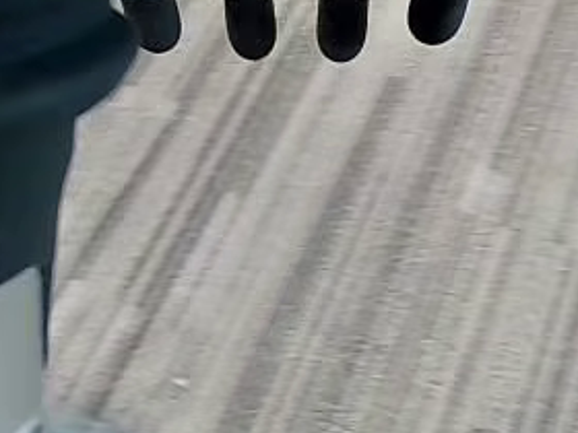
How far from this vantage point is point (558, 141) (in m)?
0.55

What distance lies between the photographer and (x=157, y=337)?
1.791 feet

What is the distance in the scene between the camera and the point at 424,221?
546mm

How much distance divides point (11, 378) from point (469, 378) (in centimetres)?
45.5

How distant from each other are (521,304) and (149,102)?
0.40 metres

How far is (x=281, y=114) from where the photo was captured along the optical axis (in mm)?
622

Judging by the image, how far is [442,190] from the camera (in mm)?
554

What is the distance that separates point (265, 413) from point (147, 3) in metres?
0.41

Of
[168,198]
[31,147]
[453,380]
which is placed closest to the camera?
[31,147]

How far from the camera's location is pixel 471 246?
0.53m

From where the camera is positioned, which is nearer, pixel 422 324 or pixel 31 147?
pixel 31 147

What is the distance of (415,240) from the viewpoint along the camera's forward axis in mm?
540

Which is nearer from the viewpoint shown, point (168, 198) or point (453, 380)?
point (453, 380)

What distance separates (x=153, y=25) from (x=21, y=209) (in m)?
0.11

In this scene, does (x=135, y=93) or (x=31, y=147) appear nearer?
(x=31, y=147)

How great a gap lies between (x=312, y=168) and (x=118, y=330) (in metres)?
0.22

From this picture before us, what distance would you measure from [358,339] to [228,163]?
0.681 ft

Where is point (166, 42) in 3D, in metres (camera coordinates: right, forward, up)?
(-0.033, 0.175, 0.047)

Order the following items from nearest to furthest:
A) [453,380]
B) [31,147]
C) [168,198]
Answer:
[31,147] < [453,380] < [168,198]

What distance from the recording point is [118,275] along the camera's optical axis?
0.58 m

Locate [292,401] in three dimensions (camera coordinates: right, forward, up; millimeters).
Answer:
(2, 504, -142)

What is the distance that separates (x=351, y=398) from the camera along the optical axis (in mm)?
496

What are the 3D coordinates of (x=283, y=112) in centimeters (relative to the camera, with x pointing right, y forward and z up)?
(-0.6, 62.3, 10.1)
